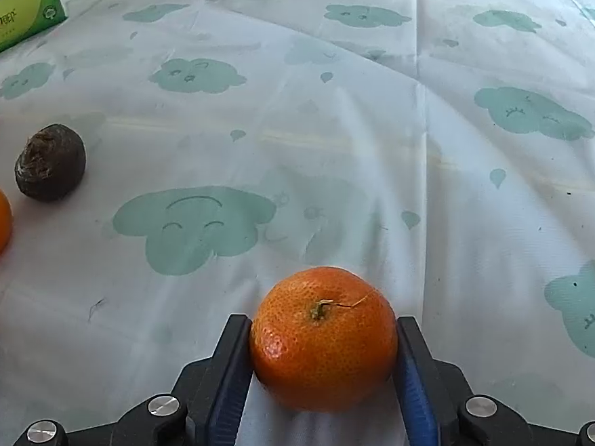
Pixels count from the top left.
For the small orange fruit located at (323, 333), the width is 3.8 centimetres.
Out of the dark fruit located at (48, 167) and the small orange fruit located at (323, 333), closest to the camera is the small orange fruit.
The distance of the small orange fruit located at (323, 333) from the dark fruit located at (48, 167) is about 15.2 centimetres.
